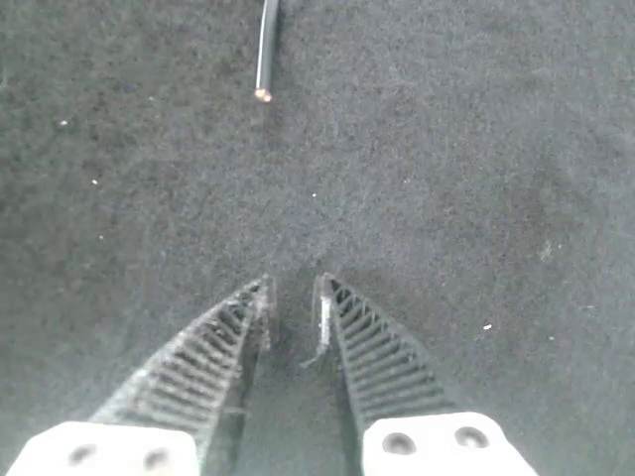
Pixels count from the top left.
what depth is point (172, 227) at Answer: Approx. 13.2 cm
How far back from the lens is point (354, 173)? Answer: Approx. 14.3 cm
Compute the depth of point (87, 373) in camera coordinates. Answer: Approx. 12.7 cm
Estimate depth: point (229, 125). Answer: Approx. 13.6 cm
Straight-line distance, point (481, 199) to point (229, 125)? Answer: Approx. 8.5 cm
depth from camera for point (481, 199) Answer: Approx. 15.0 cm
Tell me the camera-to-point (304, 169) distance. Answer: Approx. 14.0 cm
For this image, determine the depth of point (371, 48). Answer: Approx. 14.5 cm
